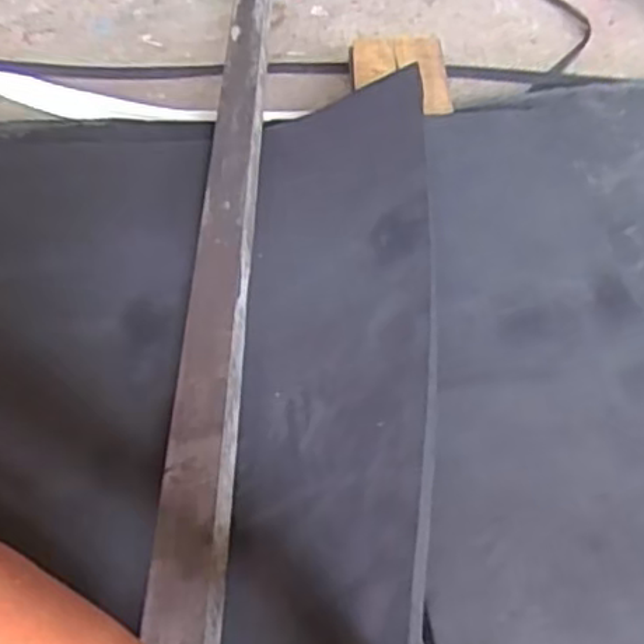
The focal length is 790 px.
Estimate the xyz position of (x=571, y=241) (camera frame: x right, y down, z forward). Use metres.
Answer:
(0.274, -0.088, 0.842)

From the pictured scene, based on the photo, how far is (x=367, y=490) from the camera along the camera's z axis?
22.22 inches

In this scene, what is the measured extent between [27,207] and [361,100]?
410 millimetres

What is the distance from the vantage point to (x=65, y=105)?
1277 mm

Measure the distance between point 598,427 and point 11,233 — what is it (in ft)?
2.218

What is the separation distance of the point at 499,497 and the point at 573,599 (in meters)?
0.096

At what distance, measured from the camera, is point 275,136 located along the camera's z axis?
99.2cm

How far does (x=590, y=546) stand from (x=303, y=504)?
21.5cm

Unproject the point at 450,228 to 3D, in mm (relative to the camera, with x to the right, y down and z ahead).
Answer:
(133, -97, 808)

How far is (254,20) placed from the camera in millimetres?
1097

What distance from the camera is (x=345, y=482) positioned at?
1.958ft

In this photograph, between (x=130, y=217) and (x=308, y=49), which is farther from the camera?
(x=308, y=49)

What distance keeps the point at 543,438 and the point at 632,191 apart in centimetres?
41.4

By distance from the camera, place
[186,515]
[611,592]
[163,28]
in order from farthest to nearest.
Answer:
[163,28], [186,515], [611,592]

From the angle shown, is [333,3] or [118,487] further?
[333,3]

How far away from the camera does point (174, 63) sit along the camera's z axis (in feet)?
4.403

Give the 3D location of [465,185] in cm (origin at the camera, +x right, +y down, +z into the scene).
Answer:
(16.0, -15.2, 86.5)

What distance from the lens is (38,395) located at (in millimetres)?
785

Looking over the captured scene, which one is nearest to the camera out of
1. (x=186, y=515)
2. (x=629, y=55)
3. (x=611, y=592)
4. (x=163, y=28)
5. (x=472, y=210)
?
(x=611, y=592)

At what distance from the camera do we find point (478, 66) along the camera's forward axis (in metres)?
1.282

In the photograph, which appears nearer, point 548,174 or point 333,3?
point 548,174

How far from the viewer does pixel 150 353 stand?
796 mm

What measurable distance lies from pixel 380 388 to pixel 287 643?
0.635 ft
